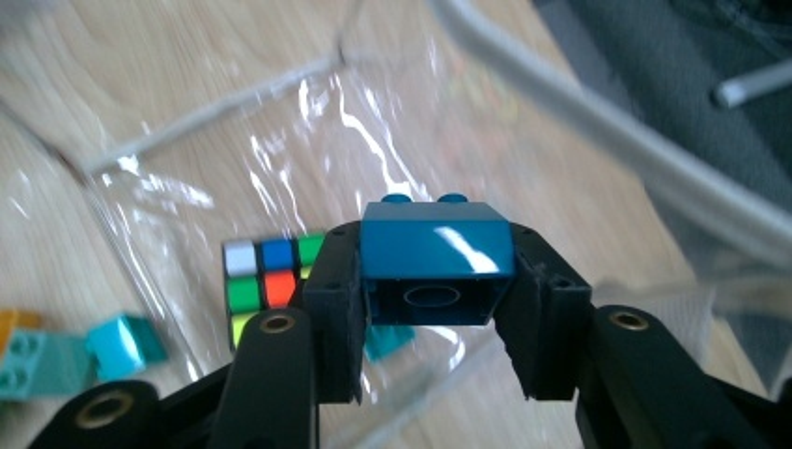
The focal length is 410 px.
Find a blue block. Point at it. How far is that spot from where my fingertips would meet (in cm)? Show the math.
Where the fingertips would meet: pixel (427, 248), depth: about 11.2 cm
Blue block: pixel (124, 347), depth: about 20.9 cm
Forward = object depth - fingertip depth = 20.9 - 11.2 = 9.7 cm
Right of the fingertips: about -14.9 cm
Down from the fingertips: about 5.7 cm
Distance = sqrt(forward^2 + right^2 + down^2) = sqrt(9.7^2 + (-14.9)^2 + 5.7^2) = 18.7 cm
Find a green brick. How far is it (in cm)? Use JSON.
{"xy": [243, 285], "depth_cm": 20.4}
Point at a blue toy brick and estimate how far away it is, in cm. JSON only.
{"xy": [275, 247], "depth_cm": 21.1}
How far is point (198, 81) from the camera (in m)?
0.287
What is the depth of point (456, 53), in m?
0.337
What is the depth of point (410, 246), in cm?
8.6
